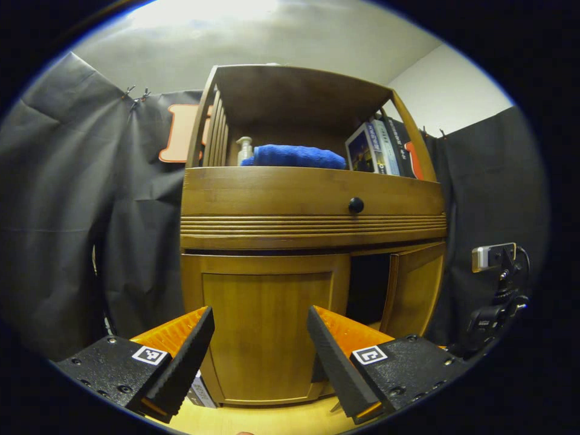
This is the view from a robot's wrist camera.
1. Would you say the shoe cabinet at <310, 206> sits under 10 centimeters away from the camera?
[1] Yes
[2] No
2
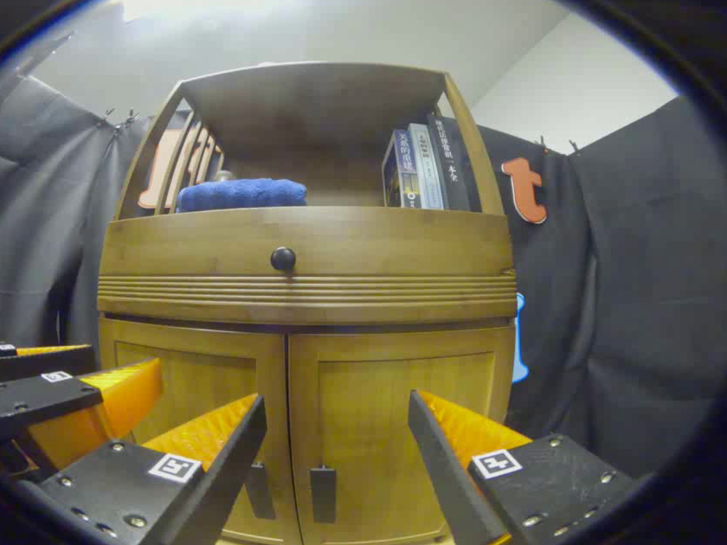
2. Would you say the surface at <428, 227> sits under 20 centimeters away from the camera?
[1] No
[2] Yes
1
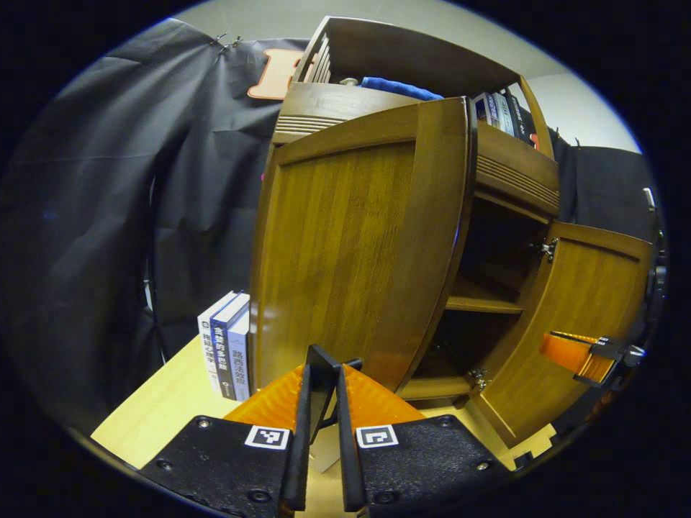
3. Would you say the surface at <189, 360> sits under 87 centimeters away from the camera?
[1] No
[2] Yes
2
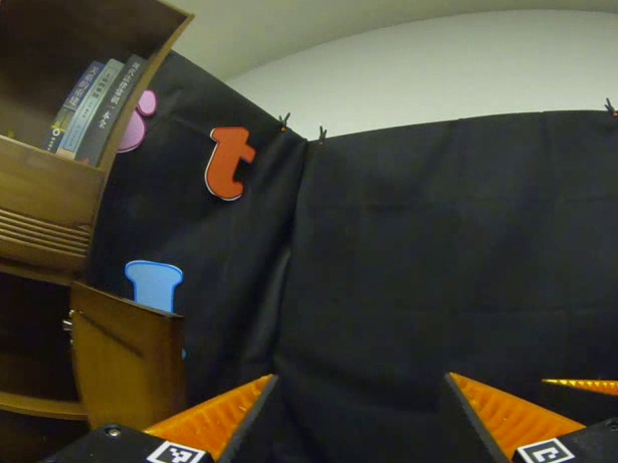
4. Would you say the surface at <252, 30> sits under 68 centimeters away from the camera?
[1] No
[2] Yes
1
